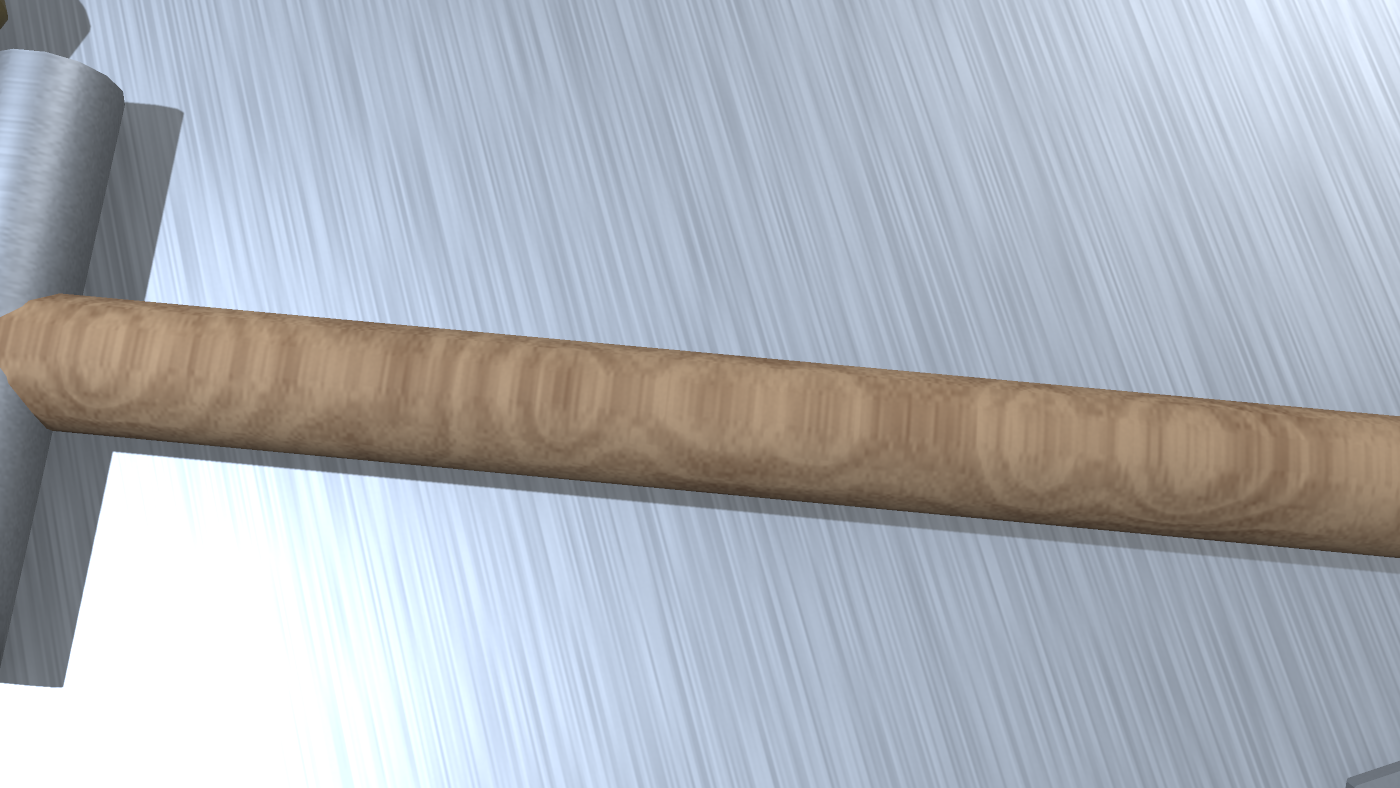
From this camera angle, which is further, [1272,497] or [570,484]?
[570,484]

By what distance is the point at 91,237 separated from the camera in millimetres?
337

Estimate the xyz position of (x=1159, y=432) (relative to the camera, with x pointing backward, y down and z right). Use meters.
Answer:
(-0.310, 0.007, 0.078)

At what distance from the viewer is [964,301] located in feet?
1.132

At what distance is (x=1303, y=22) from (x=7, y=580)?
0.875 feet

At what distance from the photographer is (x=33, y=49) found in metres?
0.363

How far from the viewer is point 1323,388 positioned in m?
0.339

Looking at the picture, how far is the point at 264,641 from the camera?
0.325 m

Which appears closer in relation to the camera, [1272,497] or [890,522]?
[1272,497]

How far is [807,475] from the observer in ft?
1.028

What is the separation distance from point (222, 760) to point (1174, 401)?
0.582 ft

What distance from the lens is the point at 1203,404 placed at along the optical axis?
0.316 metres

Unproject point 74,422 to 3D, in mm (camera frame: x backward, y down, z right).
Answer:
(-321, 5, -110)

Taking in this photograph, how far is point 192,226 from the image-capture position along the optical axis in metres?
0.351

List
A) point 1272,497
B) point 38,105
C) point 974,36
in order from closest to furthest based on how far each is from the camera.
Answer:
point 1272,497 → point 38,105 → point 974,36

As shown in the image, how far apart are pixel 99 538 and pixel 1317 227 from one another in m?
0.236

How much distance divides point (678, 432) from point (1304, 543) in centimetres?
11.0

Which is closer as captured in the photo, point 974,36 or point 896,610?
point 896,610

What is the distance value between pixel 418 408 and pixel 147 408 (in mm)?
48

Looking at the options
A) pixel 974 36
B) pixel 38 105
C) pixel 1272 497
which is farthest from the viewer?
pixel 974 36

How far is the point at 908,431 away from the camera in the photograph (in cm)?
31.0

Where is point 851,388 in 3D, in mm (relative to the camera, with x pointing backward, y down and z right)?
(-314, -1, 26)

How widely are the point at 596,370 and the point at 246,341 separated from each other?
0.061 m
